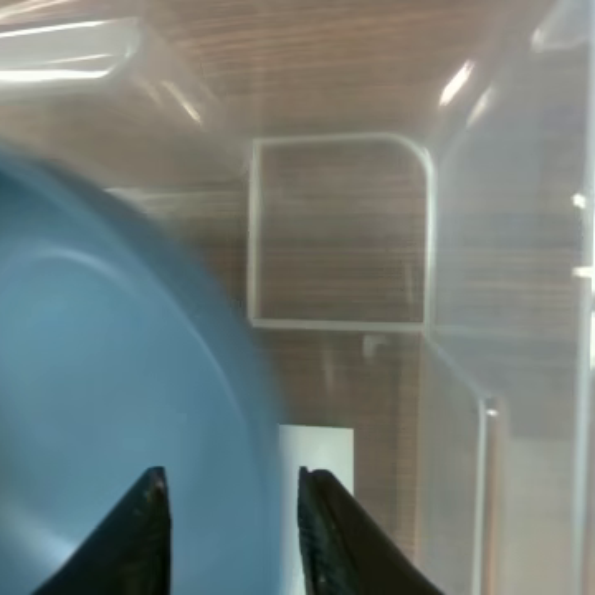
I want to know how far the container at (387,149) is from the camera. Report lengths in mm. approx. 211 millimetres
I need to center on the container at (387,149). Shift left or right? right
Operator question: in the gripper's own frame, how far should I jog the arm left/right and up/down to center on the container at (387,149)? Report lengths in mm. right 54 millimetres and up 36 millimetres
